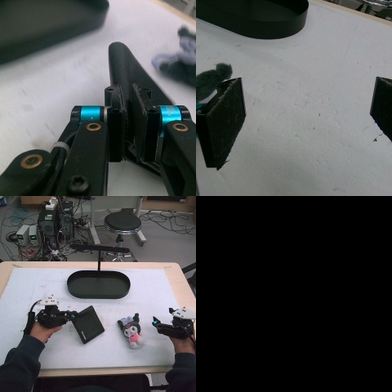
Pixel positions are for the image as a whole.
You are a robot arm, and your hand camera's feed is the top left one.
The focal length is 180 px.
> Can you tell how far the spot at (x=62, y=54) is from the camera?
~243 millimeters
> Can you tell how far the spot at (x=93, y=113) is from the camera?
~89 millimeters
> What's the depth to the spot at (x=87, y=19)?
~263 millimeters
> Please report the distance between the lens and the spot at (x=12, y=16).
~258 millimeters
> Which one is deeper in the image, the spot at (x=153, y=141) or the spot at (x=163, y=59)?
The spot at (x=163, y=59)
